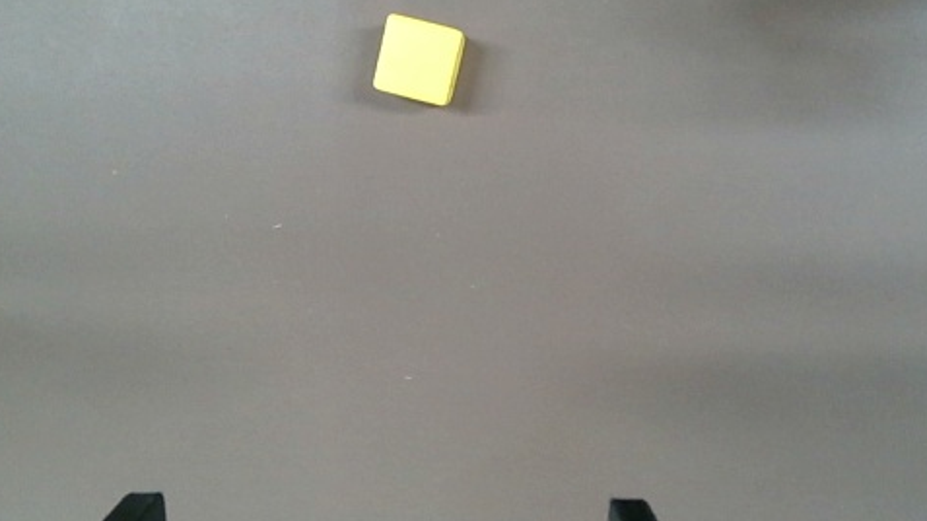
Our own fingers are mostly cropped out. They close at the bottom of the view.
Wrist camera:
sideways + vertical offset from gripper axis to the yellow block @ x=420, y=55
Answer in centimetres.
left by 0.1 and up by 14.3
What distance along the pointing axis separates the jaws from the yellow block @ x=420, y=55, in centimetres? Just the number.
34.3
